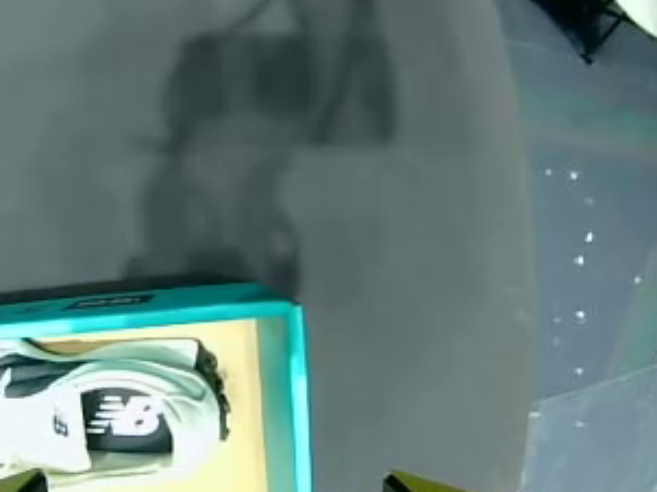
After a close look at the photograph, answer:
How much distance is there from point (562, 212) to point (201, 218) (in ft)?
4.375

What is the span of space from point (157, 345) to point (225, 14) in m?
0.286

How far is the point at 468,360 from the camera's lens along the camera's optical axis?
0.421 meters

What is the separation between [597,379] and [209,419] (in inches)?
63.53

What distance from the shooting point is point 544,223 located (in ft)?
4.388

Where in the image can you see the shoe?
[68,414]

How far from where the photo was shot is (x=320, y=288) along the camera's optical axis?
14.94 inches

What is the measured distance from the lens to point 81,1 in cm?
32.7

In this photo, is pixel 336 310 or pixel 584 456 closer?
pixel 336 310

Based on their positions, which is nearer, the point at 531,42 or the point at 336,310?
the point at 336,310

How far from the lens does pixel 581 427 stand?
1.407m

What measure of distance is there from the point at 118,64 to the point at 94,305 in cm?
21.3

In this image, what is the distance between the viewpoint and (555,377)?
135.5 centimetres

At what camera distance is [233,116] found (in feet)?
1.190

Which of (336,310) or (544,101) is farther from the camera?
(544,101)

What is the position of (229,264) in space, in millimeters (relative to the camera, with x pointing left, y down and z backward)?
(78, 14, -359)

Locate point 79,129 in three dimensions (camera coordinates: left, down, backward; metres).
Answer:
(0.196, -0.102, -0.328)

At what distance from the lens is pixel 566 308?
4.480 feet
